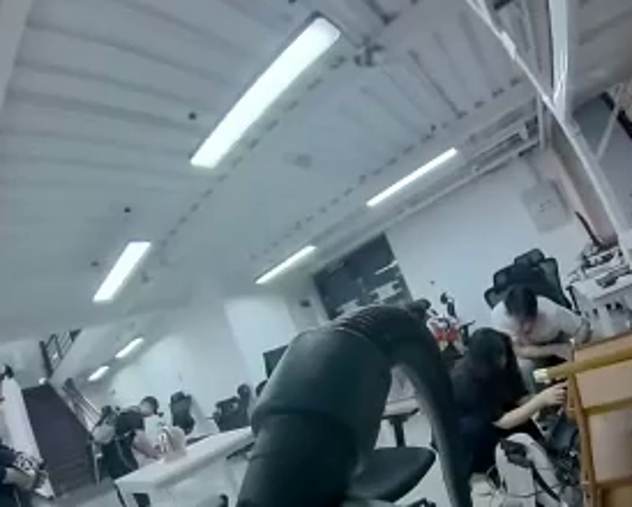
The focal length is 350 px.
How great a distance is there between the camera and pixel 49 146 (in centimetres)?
189.3

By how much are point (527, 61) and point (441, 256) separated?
412.9cm

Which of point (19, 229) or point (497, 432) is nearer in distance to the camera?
point (497, 432)

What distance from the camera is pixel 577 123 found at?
0.978 metres

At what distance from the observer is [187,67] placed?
6.466 ft

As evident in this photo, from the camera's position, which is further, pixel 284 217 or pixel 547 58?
pixel 284 217

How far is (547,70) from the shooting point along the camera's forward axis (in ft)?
9.516

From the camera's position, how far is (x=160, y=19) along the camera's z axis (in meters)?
1.607

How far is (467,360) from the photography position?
66.97 inches

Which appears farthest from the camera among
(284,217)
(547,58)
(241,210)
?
(284,217)

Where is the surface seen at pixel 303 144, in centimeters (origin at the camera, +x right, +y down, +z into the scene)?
(-10.9, -101.9, 326.5)

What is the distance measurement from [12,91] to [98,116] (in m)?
0.541

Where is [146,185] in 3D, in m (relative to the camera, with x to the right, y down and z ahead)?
(-1.393, -0.611, 2.761)

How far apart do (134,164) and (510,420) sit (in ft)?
9.624

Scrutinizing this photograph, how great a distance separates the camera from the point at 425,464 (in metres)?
1.288

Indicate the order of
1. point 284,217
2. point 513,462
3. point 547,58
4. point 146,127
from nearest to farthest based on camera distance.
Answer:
point 513,462, point 146,127, point 547,58, point 284,217

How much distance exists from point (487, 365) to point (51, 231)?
3.372m

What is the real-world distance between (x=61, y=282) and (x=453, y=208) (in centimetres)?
512.8

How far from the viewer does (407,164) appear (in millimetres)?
4266

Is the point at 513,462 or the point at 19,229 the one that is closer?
the point at 513,462

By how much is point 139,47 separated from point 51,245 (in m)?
2.059

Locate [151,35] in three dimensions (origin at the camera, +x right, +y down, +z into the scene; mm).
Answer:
(-829, -1191, 1660)

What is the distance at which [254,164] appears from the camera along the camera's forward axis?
3193 mm
